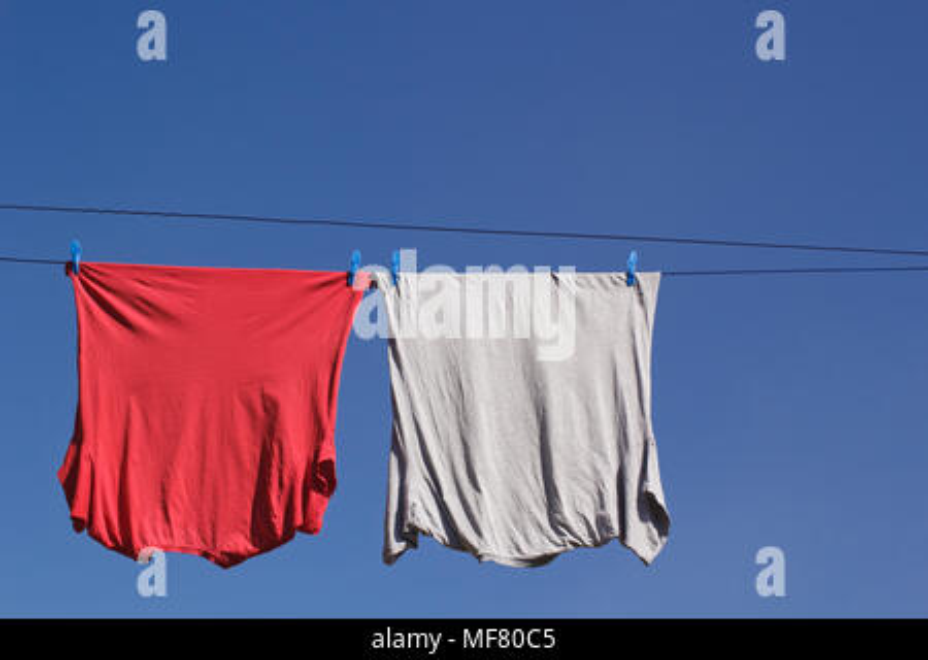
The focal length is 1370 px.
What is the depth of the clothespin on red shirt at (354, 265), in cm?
797.3
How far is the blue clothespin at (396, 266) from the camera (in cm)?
796.9
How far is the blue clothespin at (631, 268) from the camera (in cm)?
811.3
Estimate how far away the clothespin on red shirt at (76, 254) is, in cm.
780.5
